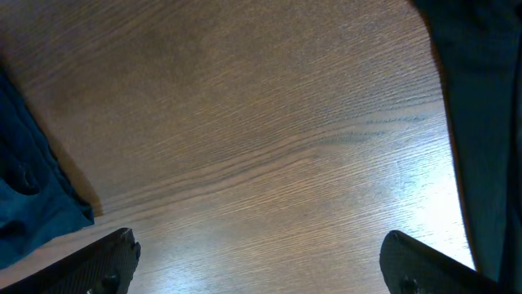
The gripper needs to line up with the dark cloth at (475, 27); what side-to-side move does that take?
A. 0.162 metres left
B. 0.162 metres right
B.
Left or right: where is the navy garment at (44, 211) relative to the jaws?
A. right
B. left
B.
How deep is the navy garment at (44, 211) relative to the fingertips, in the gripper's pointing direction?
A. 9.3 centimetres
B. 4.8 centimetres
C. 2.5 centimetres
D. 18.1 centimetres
D.
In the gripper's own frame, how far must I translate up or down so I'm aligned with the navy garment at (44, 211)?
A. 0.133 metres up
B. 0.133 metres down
B.
